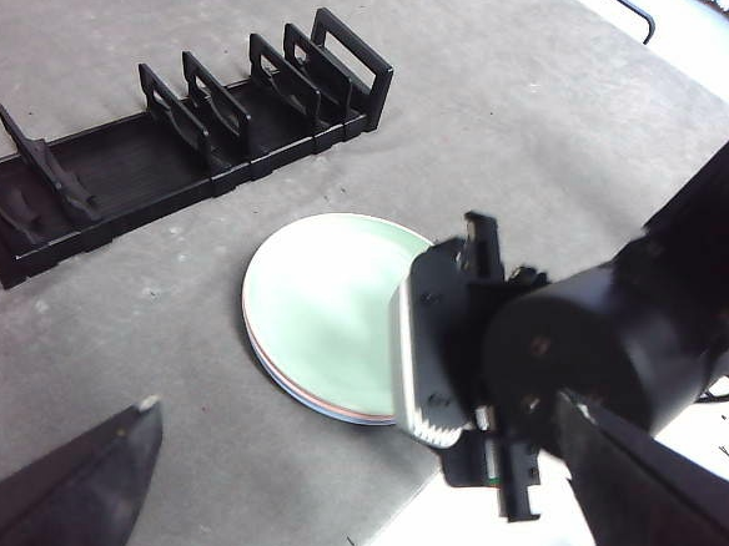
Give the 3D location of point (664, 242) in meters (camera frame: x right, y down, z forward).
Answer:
(0.109, -0.011, 0.207)

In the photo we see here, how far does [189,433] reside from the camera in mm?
408

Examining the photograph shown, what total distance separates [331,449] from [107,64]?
47.6cm

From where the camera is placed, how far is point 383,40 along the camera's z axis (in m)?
0.755

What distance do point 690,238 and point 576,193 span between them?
19.05 inches

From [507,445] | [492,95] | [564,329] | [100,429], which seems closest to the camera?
[100,429]

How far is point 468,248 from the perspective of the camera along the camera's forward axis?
26.8cm

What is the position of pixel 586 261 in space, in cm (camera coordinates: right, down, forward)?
(23.3, -1.2, 60.0)

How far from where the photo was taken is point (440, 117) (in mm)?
686

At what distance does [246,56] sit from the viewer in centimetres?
67.0

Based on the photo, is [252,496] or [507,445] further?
[252,496]

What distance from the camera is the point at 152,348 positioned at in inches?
17.27

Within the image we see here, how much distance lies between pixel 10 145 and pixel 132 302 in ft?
0.680

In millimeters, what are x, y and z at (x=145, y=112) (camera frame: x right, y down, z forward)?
(-213, -156, 552)

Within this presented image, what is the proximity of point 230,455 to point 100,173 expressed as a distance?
0.946 feet

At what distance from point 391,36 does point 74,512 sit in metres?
0.765

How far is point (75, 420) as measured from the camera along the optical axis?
39.6cm

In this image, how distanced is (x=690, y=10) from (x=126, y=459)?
3.705 m

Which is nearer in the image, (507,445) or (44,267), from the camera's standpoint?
(507,445)

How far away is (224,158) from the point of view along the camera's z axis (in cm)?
53.8

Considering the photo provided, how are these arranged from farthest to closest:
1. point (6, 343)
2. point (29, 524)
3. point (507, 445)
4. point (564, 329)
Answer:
1. point (6, 343)
2. point (507, 445)
3. point (564, 329)
4. point (29, 524)

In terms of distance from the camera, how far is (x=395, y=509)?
1.340 feet

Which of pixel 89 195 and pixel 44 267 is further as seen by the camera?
pixel 89 195
